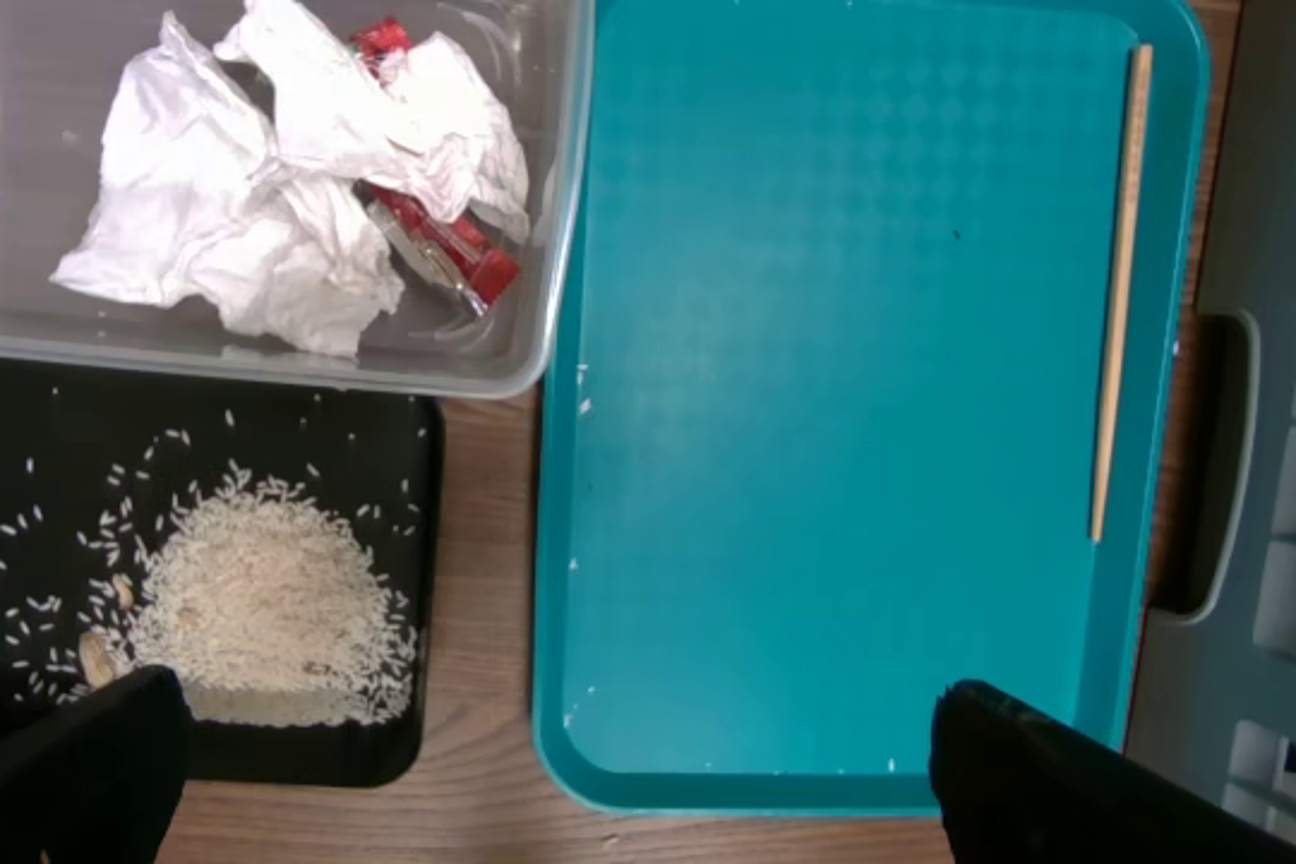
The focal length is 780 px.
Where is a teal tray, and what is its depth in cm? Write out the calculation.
Location: (814, 555)
Edge pixels: (548, 387), (1159, 418)
Apparent span = sqrt((1159 - 548)^2 + (418 - 387)^2) = 612 px
Physical span: about 30.2 cm
Distance from the camera = focal length * physical span / apparent span = 780 * 30.2 / 612 = 38.5 cm
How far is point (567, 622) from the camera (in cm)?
38.6
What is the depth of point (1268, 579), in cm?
35.1
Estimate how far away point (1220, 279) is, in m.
0.381
